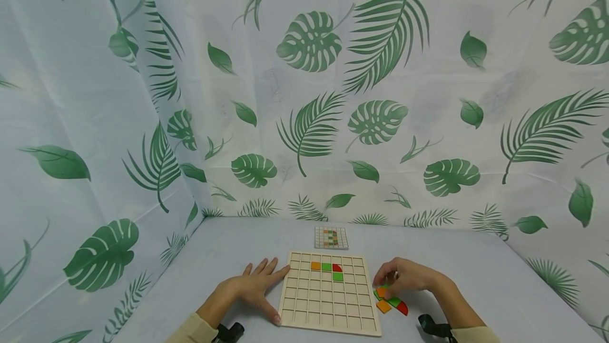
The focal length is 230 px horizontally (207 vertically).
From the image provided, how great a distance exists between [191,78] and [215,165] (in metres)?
0.28

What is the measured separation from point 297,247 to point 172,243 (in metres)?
0.36

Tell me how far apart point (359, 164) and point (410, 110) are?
0.673ft

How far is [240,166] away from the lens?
2.373 ft

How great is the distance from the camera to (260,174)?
73.3 cm

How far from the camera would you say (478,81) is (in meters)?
0.53

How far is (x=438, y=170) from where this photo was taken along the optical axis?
0.66 m

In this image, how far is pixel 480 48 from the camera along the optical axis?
49.9 cm

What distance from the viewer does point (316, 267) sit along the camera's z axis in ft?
2.09

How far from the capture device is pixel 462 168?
2.114ft

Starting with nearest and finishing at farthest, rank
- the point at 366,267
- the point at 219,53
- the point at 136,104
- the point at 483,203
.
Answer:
the point at 136,104 → the point at 219,53 → the point at 366,267 → the point at 483,203

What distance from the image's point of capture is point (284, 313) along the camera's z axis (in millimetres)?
517

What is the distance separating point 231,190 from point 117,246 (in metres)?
0.39

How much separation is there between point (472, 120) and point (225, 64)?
645 mm

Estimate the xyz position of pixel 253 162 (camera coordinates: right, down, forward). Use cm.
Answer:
(-12.9, -3.1, 71.5)

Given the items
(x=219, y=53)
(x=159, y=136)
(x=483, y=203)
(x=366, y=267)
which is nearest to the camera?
(x=159, y=136)

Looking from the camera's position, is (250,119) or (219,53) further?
(250,119)

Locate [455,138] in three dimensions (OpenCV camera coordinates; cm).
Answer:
(42.3, -9.7, 60.5)

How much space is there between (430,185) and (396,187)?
96 mm

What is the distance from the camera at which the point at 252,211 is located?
0.84 m

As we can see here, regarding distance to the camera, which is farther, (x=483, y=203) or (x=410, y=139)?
(x=483, y=203)

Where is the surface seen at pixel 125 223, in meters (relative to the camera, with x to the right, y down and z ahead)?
(-0.329, 0.111, 0.447)
